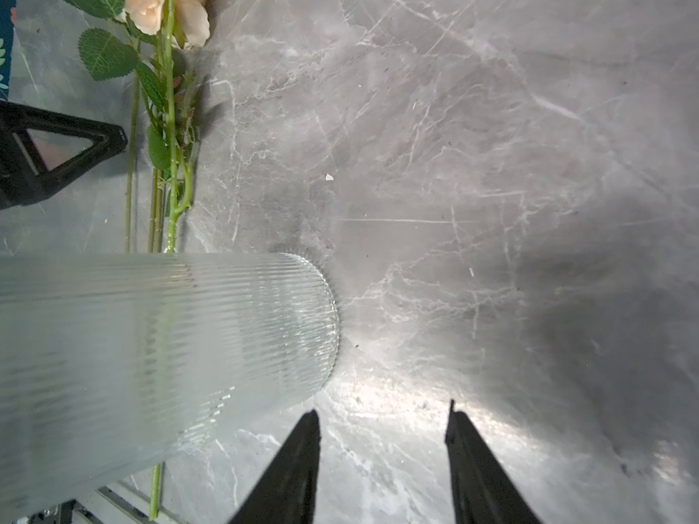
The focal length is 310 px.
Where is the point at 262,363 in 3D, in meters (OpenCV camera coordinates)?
(-0.038, 0.043, 0.149)

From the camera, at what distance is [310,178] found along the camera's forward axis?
200 millimetres

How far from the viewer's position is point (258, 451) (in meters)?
0.217

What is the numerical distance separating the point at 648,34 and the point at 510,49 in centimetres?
5.1

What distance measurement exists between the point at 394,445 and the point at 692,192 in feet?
0.534

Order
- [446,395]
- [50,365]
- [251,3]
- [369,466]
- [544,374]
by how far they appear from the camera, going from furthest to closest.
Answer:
[251,3]
[369,466]
[446,395]
[544,374]
[50,365]

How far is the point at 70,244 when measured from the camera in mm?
399

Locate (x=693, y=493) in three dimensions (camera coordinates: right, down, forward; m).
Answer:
(0.119, 0.076, 0.100)

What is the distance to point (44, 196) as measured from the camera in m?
0.249

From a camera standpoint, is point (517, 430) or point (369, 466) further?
point (369, 466)

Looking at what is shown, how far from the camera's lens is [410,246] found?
0.161 meters

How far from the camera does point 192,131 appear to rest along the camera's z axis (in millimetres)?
263

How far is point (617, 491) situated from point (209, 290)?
17.7 centimetres

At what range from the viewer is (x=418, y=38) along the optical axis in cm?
16.1

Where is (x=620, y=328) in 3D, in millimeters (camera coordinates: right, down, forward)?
(104, 24, 112)

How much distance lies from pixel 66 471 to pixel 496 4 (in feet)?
0.775

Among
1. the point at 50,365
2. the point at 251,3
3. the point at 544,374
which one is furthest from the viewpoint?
the point at 251,3

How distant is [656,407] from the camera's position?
0.105m

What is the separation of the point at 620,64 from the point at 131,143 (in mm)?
390

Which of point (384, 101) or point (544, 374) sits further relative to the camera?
point (384, 101)

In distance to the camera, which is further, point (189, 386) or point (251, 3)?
point (251, 3)

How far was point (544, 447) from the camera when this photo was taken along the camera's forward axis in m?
0.125

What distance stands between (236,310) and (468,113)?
0.139 m
